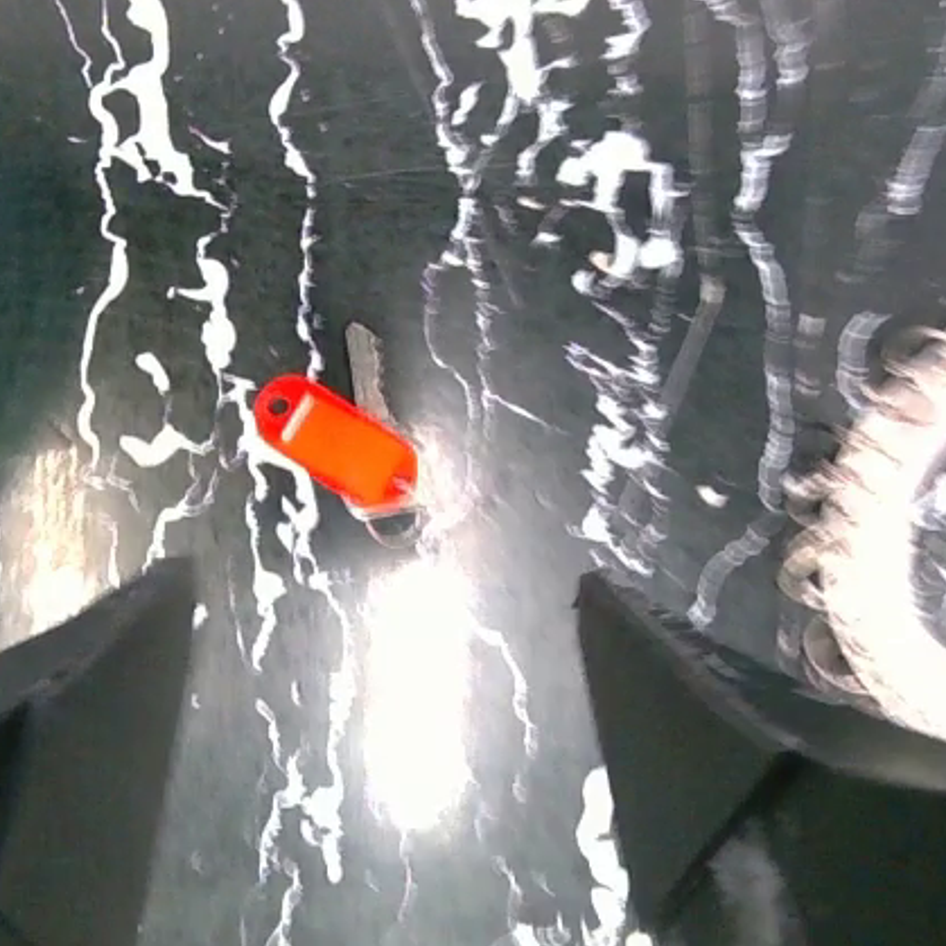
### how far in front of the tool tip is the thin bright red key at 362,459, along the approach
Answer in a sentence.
The approach-axis offset between the TCP and the thin bright red key at 362,459 is 3.1 inches.

